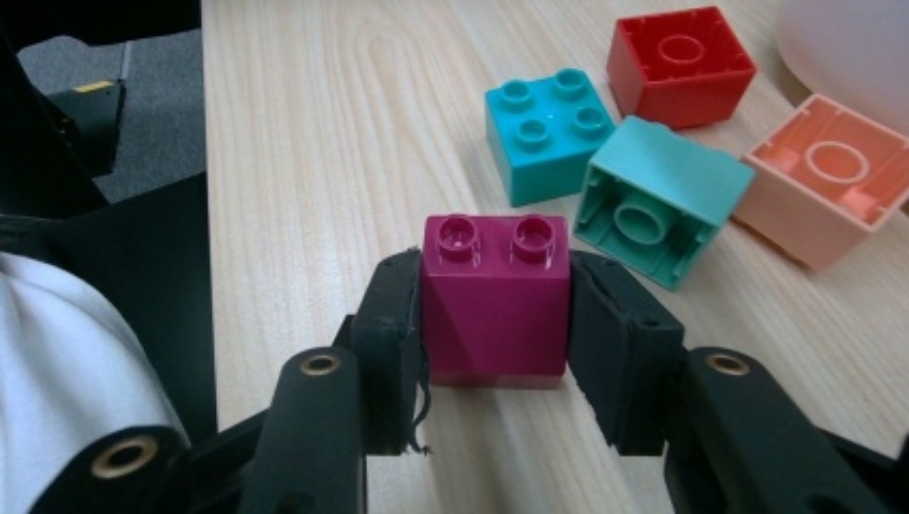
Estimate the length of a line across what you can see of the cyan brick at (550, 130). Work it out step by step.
Actual size ~ 3.5 cm
Endpoints: (538, 80), (567, 194)
Size in pixels = sqrt((567 - 538)**2 + (194 - 80)**2) = 118 px
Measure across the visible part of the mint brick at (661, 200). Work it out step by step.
Actual size ~ 3.1 cm
Endpoints: (590, 159), (716, 232)
Size in pixels = sqrt((716 - 590)**2 + (232 - 159)**2) = 146 px
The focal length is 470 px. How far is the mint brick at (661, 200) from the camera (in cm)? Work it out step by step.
Distance = focal length * actual size / size in pixels = 470 * 3.1 / 146 = 10.0 cm
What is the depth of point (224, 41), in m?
0.196
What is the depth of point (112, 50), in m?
1.254
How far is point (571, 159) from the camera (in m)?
0.127
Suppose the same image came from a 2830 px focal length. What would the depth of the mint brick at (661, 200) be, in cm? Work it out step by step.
Distance = focal length * actual size / size in pixels = 2830 * 3.1 / 146 = 60.1 cm
